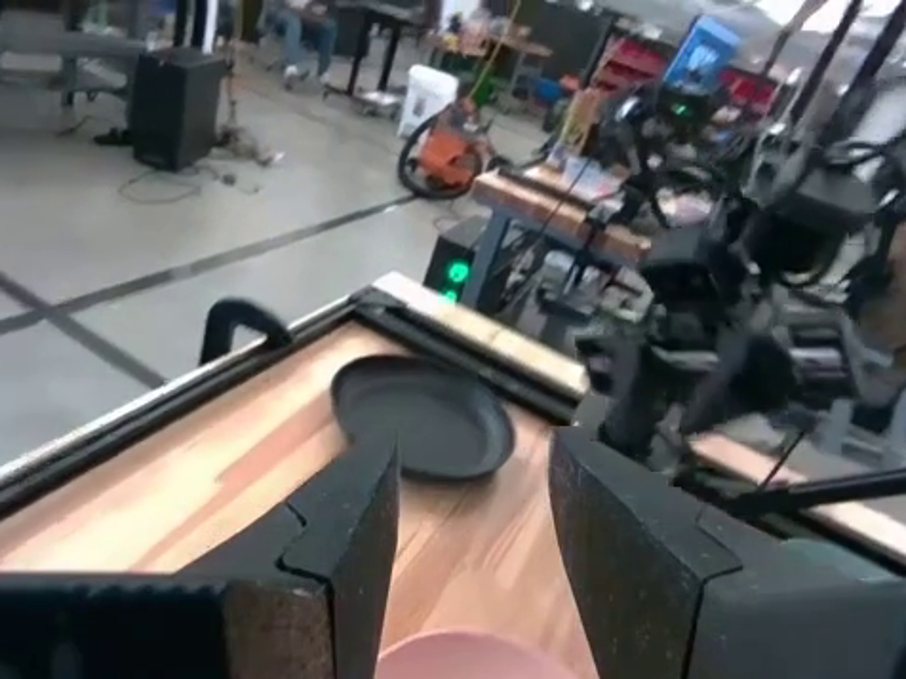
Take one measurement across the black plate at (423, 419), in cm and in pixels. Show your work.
Actual size ≈ 19.3 cm
Edge pixels: (337, 374), (507, 460)
Size in the image = √((507 - 337)² + (460 - 374)²) = 191 px
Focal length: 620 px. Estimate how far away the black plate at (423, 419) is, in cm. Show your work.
Distance from the camera = focal length × actual size / size in the image = 620 × 19.3 / 191 = 62.6 cm
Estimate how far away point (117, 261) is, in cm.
224.8
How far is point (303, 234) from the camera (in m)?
2.888
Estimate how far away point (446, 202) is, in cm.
380.6
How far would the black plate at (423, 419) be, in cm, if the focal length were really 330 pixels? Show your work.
Distance from the camera = focal length × actual size / size in the image = 330 × 19.3 / 191 = 33.3 cm
